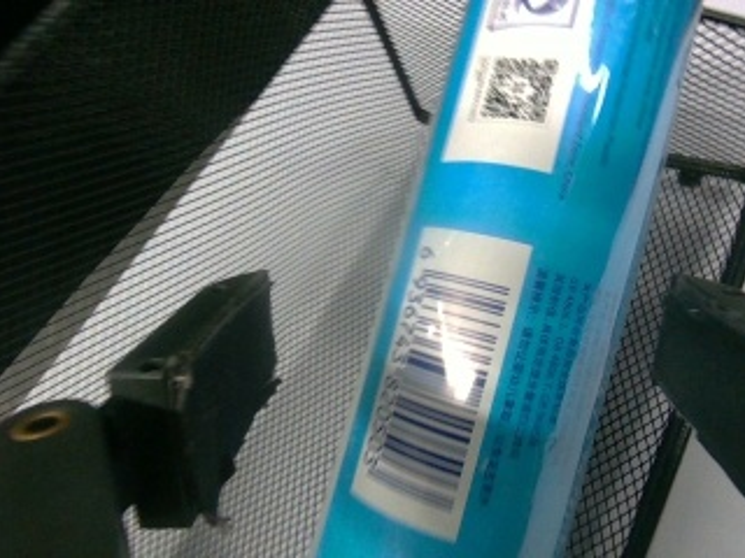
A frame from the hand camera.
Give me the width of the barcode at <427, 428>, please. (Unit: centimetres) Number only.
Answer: 2.4
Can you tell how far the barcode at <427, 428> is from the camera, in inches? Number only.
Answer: 4.0
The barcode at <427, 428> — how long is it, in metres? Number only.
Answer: 0.059
